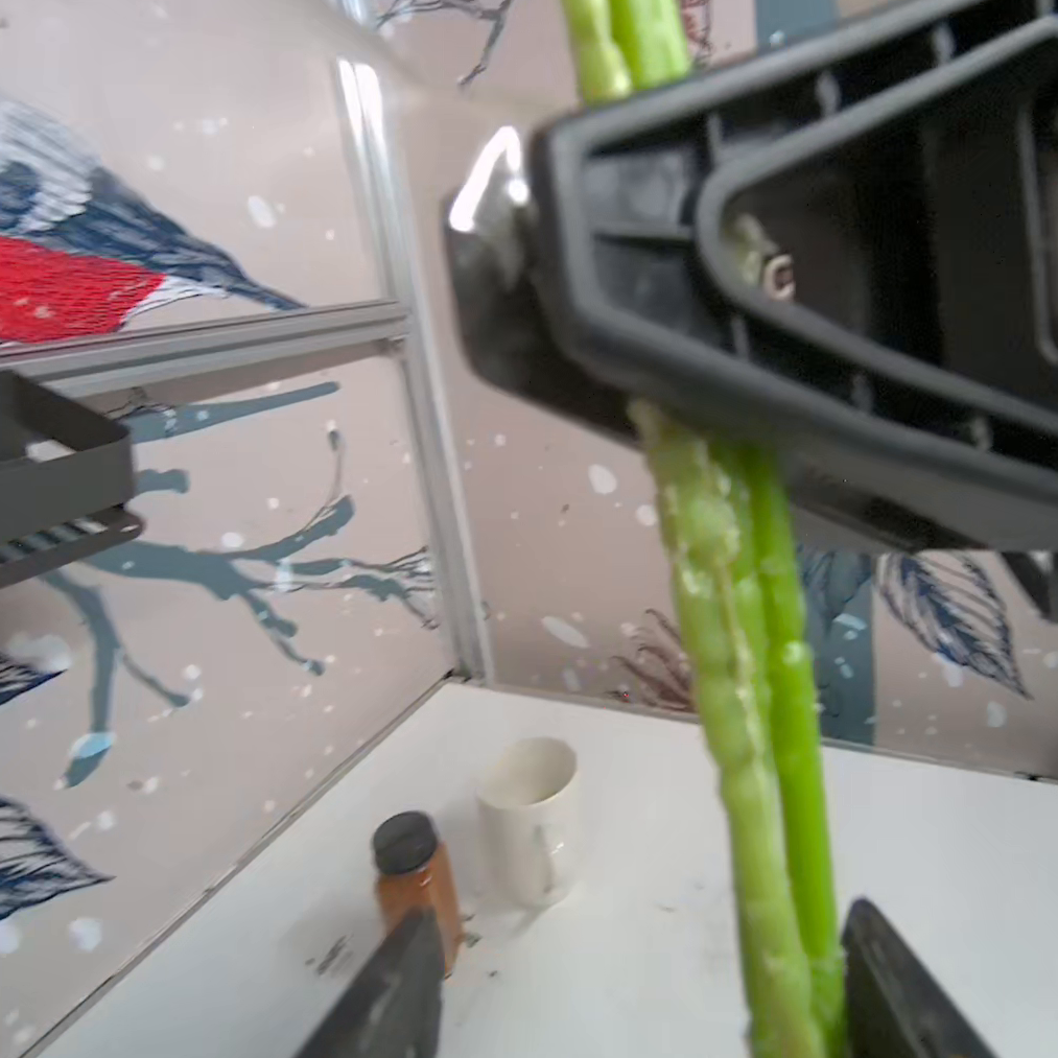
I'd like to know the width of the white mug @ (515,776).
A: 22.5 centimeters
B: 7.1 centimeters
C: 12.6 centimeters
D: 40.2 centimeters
B
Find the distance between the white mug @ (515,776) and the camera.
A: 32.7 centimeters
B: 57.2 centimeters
B
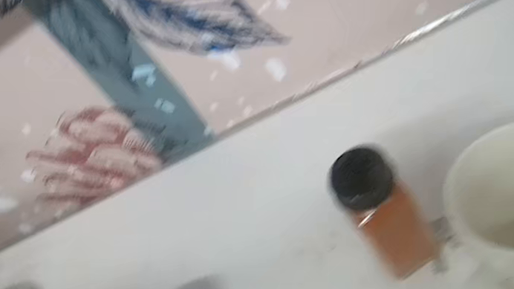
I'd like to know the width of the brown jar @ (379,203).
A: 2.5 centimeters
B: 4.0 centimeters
B
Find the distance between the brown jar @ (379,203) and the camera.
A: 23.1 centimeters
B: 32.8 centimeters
B
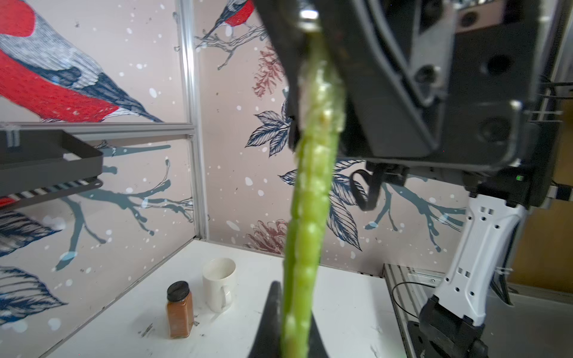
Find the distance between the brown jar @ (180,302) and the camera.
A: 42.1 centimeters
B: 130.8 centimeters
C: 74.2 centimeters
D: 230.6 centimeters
A
